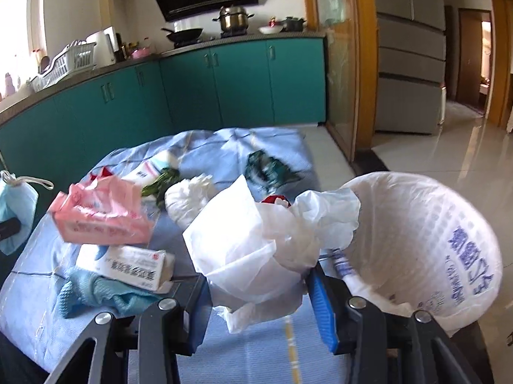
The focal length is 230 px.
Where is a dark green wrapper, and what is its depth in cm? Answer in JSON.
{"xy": [271, 171], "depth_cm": 28.8}
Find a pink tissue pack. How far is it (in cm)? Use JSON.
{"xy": [103, 214], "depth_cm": 21.2}
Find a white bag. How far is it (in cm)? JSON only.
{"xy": [435, 244], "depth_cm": 33.4}
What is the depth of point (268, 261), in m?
0.09
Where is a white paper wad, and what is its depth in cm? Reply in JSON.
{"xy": [189, 196], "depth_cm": 26.2}
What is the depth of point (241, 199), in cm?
9.7
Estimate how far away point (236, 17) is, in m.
1.38
